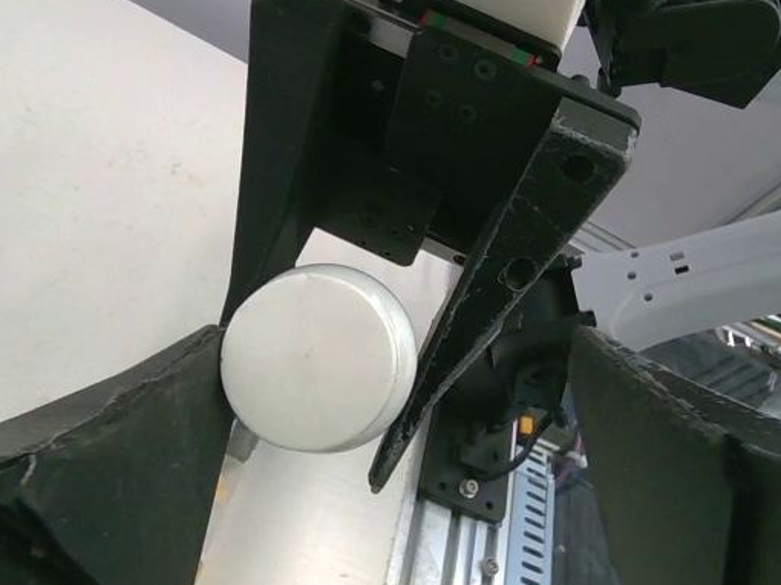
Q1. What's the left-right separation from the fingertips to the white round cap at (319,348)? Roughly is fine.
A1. left: 2 centimeters

